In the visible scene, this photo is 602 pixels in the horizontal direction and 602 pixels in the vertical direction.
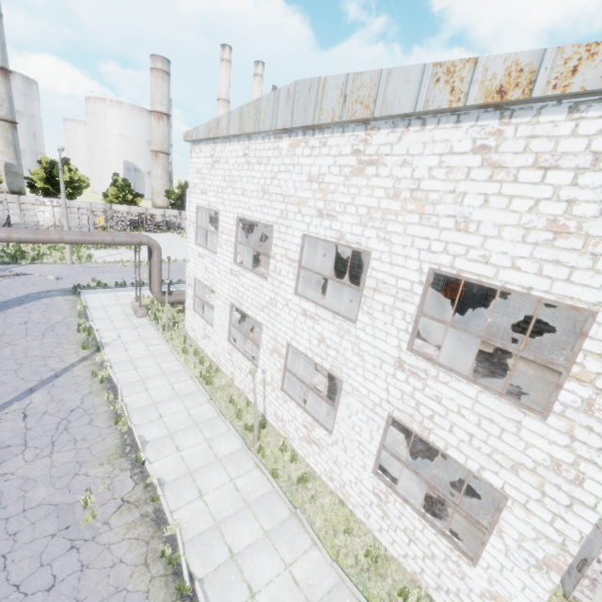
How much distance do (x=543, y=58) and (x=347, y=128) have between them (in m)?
4.32

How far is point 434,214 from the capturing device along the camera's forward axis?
6.59m

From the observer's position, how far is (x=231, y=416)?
12.6 metres

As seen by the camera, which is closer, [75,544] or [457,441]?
[457,441]

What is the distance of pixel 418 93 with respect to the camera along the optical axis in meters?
6.30

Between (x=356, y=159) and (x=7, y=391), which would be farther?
(x=7, y=391)

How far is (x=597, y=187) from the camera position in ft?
15.2

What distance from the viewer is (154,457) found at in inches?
402

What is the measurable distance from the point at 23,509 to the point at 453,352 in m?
13.6

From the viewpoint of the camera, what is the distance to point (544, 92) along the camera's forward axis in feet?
15.7

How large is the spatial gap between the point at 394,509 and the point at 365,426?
86.9 inches

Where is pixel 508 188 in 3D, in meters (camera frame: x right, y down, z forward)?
(3.80, -2.06, 5.52)

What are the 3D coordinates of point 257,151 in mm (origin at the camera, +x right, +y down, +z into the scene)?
(-1662, -5665, 11438)

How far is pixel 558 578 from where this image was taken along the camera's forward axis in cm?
552

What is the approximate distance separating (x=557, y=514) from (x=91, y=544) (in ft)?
34.1

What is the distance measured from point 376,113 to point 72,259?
1362 inches

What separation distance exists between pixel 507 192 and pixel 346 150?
4.27 m

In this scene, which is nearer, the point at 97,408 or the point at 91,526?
the point at 91,526

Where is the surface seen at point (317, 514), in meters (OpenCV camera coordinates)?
(0.50, 6.50, 9.14)

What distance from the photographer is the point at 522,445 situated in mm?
5742

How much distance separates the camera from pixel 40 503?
27.3 feet

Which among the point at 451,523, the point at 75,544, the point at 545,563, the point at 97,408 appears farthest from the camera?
the point at 97,408

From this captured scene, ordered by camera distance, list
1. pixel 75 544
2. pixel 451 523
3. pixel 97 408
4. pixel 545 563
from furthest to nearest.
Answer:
1. pixel 97 408
2. pixel 451 523
3. pixel 75 544
4. pixel 545 563
